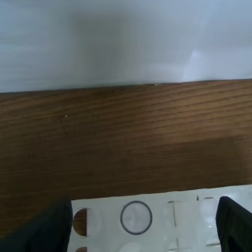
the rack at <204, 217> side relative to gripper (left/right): right
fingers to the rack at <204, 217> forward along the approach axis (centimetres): 4.6
